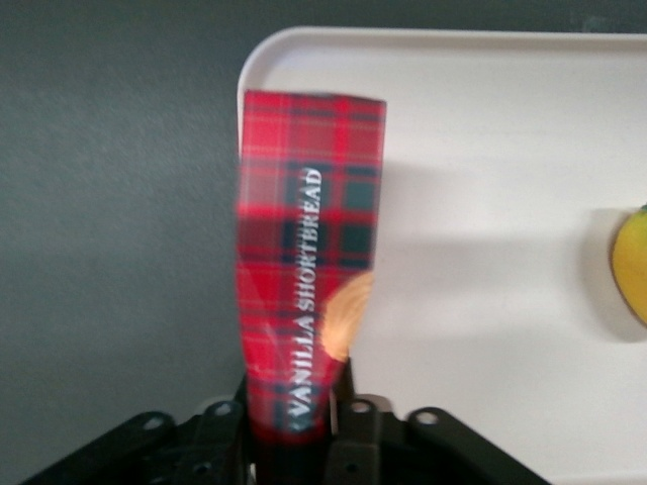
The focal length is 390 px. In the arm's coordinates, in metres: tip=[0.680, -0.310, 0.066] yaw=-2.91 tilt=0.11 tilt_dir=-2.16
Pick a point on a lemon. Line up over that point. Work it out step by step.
Lemon: pixel (630, 247)
Going straight down, the gripper lands at: (297, 373)
Offset right in the picture ≈ 0.183 m
Offset up in the picture ≈ 0.046 m
Picture right, in the arm's axes = (cos(yaw), sin(yaw)) = (cos(-2.91), sin(-2.91)) = (-0.973, -0.230)
Picture up, in the arm's axes = (-sin(yaw), cos(yaw)) = (0.230, -0.973)
Move = offset right · picture right + offset up · picture up = 0.183 · (-0.973, -0.230) + 0.046 · (0.230, -0.973) = (-0.167, -0.087) m
New position = tip + move = (0.680, -0.310) + (-0.167, -0.087) = (0.513, -0.397) m
Length of the move = √((-0.167)² + (-0.087)²) = 0.188 m
Lined up already (within 0.02 m)? 0.188 ≥ 0.02, so no
